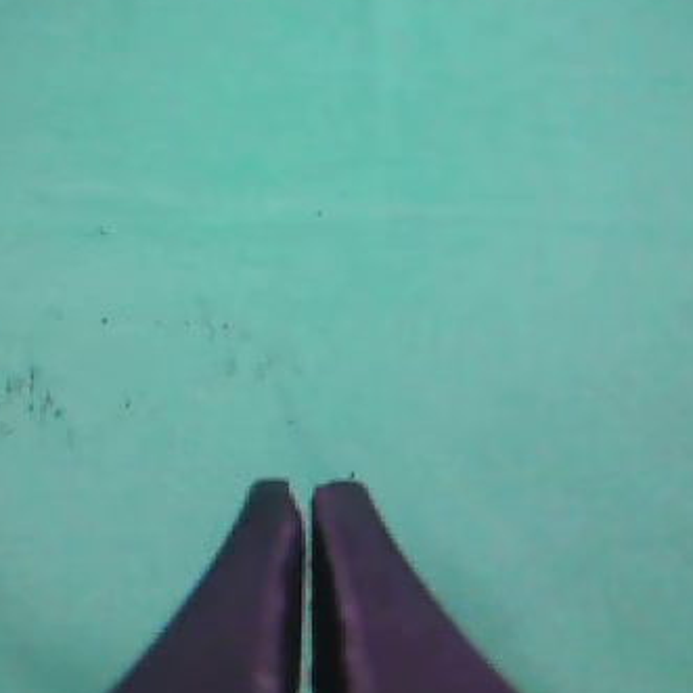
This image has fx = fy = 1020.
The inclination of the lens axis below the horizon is 44 deg.
